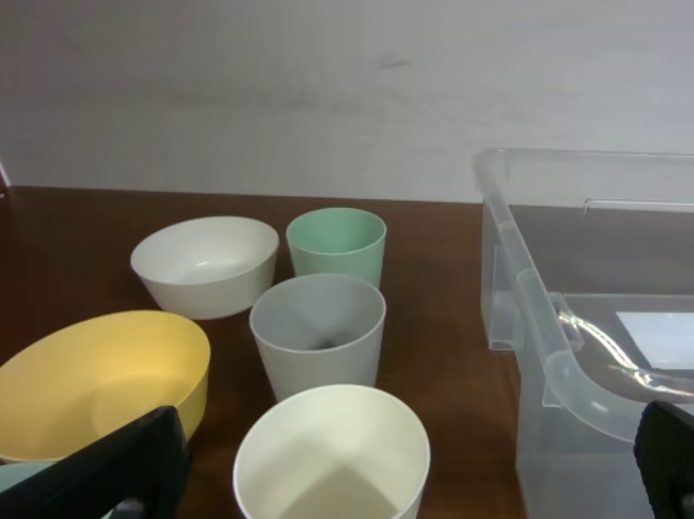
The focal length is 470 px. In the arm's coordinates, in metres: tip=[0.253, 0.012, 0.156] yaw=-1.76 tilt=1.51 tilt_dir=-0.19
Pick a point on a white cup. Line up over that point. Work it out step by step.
White cup: at (333, 451)
Spot straight below the gripper: below the picture
Error right in the picture ≈ -0.035 m
Error up in the picture ≈ 0.089 m
Picture right, in the arm's axes = (cos(yaw), sin(yaw)) = (cos(-1.76), sin(-1.76)) = (-0.188, -0.982)
Picture up, in the arm's axes = (-sin(yaw), cos(yaw)) = (0.982, -0.188)
Move = error right × picture right + error up × picture up = -0.035 × (-0.188, -0.982) + 0.089 × (0.982, -0.188) = (0.094, 0.018) m
New position = tip + move = (0.253, 0.012) + (0.094, 0.018) = (0.347, 0.030) m
Length of the move = √(0.094² + 0.018²) = 0.096 m
Lined up before moving (within 0.02 m)? 0.096 ≥ 0.02, so no
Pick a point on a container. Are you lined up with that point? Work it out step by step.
Container: at (683, 268)
Spot straight below the gripper: below the picture
Error right in the picture ≈ 0.246 m
Error up in the picture ≈ 0.302 m
Picture right, in the arm's axes = (cos(yaw), sin(yaw)) = (cos(-1.76), sin(-1.76)) = (-0.188, -0.982)
Picture up, in the arm's axes = (-sin(yaw), cos(yaw)) = (0.982, -0.188)
Move = error right × picture right + error up × picture up = 0.246 × (-0.188, -0.982) + 0.302 × (0.982, -0.188) = (0.250, -0.298) m
New position = tip + move = (0.253, 0.012) + (0.250, -0.298) = (0.503, -0.286) m
Length of the move = √(0.250² + (-0.298)²) = 0.389 m
Lined up (within 0.02 m)? 0.389 ≥ 0.02, so no
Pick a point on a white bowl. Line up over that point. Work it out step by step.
White bowl: at (204, 260)
Spot straight below the gripper: below the picture
Error right in the picture ≈ -0.198 m
Error up in the picture ≈ 0.327 m
Picture right, in the arm's axes = (cos(yaw), sin(yaw)) = (cos(-1.76), sin(-1.76)) = (-0.188, -0.982)
Picture up, in the arm's axes = (-sin(yaw), cos(yaw)) = (0.982, -0.188)
Move = error right × picture right + error up × picture up = -0.198 × (-0.188, -0.982) + 0.327 × (0.982, -0.188) = (0.358, 0.133) m
New position = tip + move = (0.253, 0.012) + (0.358, 0.133) = (0.611, 0.145) m
Length of the move = √(0.358² + 0.133²) = 0.382 m
Lined up before moving (within 0.02 m)? 0.382 ≥ 0.02, so no
